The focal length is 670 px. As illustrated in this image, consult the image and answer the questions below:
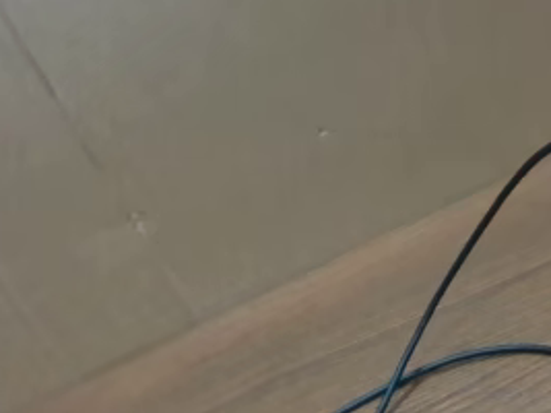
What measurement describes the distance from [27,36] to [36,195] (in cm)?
14.0

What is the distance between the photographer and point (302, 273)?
64.1cm

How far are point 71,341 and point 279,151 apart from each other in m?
0.283

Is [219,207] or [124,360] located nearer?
[219,207]

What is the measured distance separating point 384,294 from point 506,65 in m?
0.229

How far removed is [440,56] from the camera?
577 millimetres

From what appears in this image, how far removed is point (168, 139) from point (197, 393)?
22.4 centimetres

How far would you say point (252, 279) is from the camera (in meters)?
0.644

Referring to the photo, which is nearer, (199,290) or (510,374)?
(510,374)

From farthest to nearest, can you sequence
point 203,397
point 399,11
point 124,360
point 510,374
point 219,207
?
point 124,360 → point 219,207 → point 399,11 → point 203,397 → point 510,374

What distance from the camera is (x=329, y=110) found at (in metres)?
0.595

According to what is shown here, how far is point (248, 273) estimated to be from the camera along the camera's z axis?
64.3 cm

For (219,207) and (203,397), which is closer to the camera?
(203,397)

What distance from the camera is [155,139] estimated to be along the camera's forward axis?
0.609m

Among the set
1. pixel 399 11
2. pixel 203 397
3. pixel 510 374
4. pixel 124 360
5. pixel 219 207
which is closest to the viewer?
pixel 510 374

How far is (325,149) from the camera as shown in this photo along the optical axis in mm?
605

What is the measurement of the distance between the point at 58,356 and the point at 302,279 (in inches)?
10.20

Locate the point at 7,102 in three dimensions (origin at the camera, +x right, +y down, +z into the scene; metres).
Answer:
(-0.232, -0.090, 0.604)

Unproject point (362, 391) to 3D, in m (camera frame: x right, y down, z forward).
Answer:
(0.058, 0.122, 0.432)

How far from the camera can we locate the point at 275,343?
549 millimetres

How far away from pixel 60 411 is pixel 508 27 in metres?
0.540

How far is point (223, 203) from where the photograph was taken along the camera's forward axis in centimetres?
62.4

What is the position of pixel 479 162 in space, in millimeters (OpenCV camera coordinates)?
(187, -40, 603)
